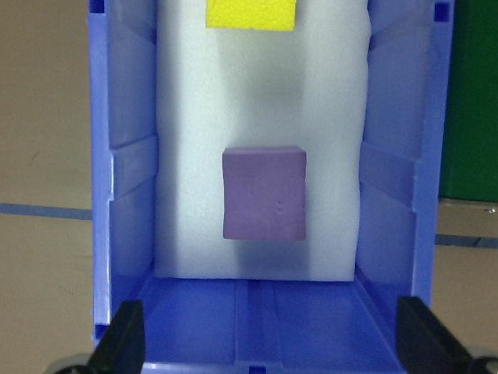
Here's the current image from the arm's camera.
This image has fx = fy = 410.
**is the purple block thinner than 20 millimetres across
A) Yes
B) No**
B

